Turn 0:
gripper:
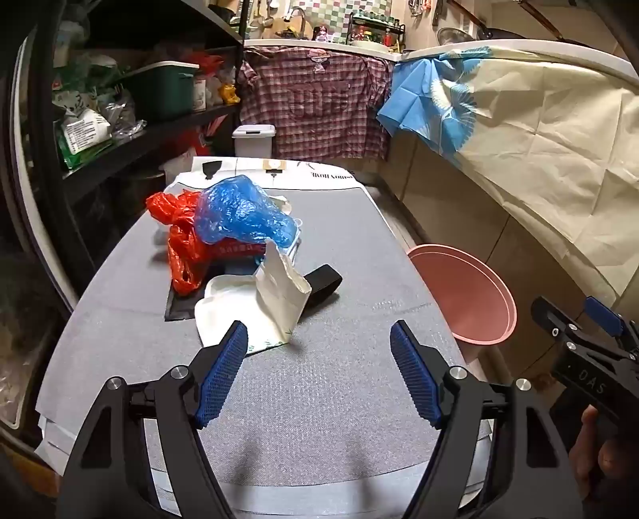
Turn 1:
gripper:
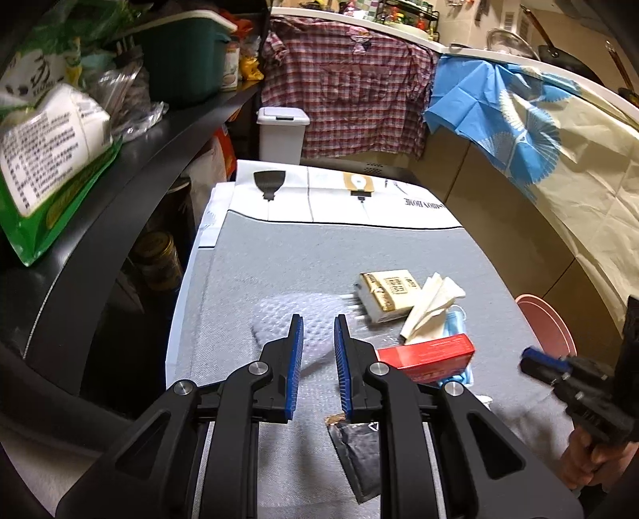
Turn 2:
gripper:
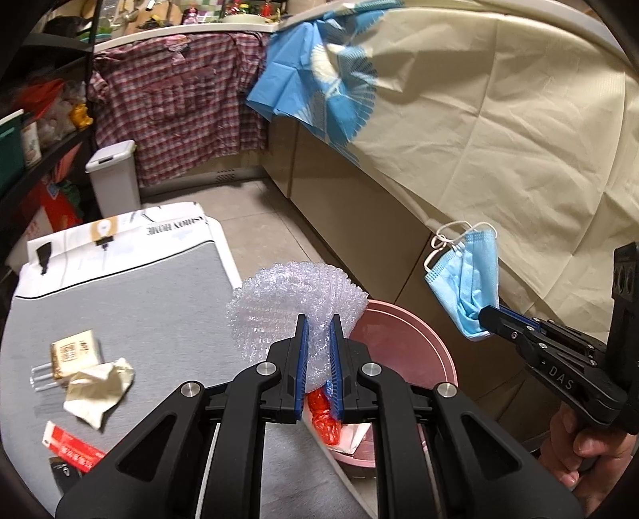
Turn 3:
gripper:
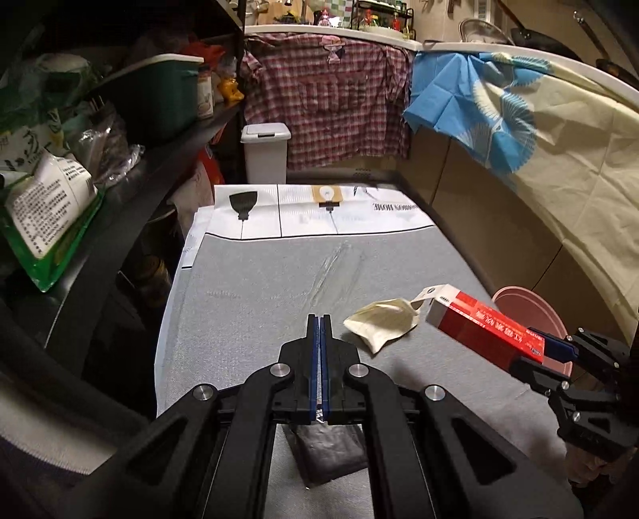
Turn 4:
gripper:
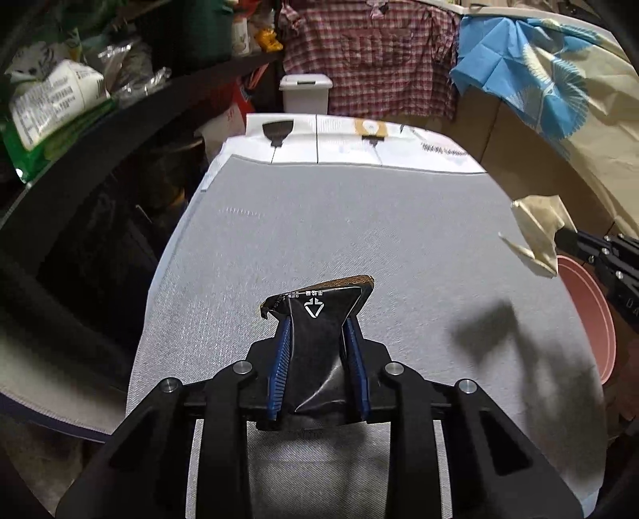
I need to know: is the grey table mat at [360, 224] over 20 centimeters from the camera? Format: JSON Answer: {"answer": true}
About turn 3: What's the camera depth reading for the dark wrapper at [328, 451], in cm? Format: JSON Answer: {"answer_cm": 17.5}
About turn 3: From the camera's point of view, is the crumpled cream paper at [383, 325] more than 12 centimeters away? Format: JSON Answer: {"answer": true}
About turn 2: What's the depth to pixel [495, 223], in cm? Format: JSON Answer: {"answer_cm": 25.1}
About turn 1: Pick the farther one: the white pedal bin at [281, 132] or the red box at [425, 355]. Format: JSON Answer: {"answer": "white pedal bin"}
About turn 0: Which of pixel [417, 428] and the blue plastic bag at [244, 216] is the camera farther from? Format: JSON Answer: {"answer": "blue plastic bag at [244, 216]"}
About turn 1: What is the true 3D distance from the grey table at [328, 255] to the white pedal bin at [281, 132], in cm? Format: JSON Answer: {"answer_cm": 68.4}
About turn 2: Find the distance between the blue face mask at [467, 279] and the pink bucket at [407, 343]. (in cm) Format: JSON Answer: {"answer_cm": 23.7}
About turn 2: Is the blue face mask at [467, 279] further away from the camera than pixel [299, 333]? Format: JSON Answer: {"answer": true}
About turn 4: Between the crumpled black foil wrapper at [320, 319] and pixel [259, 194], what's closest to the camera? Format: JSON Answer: {"answer": "crumpled black foil wrapper at [320, 319]"}
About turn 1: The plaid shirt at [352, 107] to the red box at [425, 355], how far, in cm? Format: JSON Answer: {"answer_cm": 108.6}
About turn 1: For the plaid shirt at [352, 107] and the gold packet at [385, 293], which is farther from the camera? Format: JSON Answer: {"answer": "plaid shirt"}
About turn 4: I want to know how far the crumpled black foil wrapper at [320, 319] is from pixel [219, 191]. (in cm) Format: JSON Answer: {"answer_cm": 21.5}
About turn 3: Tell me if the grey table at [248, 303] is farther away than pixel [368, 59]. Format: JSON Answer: {"answer": false}
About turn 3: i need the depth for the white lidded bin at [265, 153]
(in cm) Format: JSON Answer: {"answer_cm": 87.3}
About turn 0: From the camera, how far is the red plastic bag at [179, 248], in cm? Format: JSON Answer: {"answer_cm": 24.6}
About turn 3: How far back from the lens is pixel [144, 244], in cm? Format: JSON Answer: {"answer_cm": 41.4}
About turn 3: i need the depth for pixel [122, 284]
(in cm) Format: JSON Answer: {"answer_cm": 33.6}
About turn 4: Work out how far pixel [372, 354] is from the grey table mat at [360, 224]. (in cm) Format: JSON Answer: {"answer_cm": 18.4}
